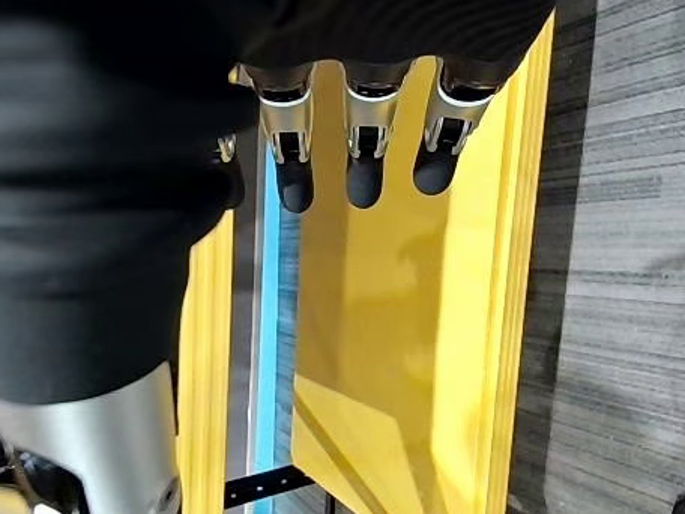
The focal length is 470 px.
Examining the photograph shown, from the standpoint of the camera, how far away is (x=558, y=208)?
1.947ft

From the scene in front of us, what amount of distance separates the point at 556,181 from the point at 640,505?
1.263 feet

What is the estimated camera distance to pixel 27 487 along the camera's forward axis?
72 millimetres

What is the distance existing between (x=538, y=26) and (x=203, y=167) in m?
0.065

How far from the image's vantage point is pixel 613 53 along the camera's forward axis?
1.798ft

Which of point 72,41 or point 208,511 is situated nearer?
point 72,41

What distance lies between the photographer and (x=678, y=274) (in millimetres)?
501

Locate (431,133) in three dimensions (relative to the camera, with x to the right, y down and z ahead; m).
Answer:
(0.028, -0.039, 0.153)

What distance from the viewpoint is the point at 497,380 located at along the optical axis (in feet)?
1.519

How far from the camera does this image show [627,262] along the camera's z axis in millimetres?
535

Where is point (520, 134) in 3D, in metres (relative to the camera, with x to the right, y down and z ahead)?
(0.167, -0.114, 0.453)

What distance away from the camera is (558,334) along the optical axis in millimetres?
591

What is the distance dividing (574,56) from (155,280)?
64.8 centimetres

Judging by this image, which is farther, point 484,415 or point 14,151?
point 484,415

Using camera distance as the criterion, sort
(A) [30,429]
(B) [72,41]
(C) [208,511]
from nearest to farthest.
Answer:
(B) [72,41]
(A) [30,429]
(C) [208,511]

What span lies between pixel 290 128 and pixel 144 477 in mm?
111

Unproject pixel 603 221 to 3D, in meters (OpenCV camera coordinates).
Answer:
(0.301, -0.040, 0.553)

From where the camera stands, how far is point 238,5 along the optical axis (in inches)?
2.13

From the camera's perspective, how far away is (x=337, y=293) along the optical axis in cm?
66.8

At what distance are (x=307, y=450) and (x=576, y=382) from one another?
0.413 metres

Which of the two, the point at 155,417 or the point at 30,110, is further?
the point at 155,417

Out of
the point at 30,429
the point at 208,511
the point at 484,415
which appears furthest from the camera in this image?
the point at 484,415

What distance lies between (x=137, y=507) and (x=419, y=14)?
0.092m
